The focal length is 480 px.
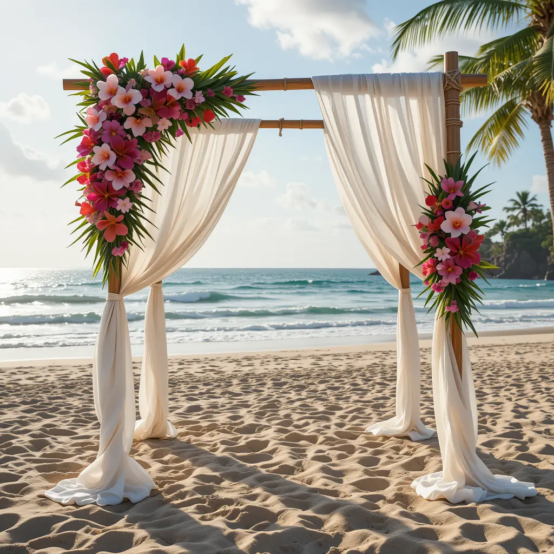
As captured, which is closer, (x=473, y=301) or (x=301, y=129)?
(x=473, y=301)

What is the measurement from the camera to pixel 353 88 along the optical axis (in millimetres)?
2891

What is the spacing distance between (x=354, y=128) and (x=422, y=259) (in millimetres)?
894

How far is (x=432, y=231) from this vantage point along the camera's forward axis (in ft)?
8.57

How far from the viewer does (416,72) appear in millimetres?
2889

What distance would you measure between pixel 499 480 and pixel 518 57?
8.00 meters

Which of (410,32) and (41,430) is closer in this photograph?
(41,430)

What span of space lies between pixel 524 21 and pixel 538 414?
23.2 ft

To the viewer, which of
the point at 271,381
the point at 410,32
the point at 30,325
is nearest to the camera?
the point at 271,381

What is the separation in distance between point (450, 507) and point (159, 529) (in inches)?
54.6

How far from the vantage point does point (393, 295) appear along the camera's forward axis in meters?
24.3

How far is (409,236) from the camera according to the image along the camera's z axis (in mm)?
2779

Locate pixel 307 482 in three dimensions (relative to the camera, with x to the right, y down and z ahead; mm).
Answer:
(173, 1162, 2695)

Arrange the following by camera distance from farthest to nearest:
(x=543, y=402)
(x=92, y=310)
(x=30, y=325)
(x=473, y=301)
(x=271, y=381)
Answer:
(x=92, y=310) → (x=30, y=325) → (x=271, y=381) → (x=543, y=402) → (x=473, y=301)

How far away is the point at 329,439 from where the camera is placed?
3.48 meters

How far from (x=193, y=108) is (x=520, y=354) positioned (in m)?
7.36

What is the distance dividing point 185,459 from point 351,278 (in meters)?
35.7

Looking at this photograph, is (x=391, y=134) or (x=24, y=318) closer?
(x=391, y=134)

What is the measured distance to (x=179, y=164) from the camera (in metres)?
3.21

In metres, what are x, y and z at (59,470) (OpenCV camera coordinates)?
(-1.31, 1.17, 2.88)

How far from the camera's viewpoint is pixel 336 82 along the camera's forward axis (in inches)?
114

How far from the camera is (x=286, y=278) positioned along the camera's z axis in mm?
36281

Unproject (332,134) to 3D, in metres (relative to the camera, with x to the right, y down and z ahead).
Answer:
(0.34, -0.86, 2.88)
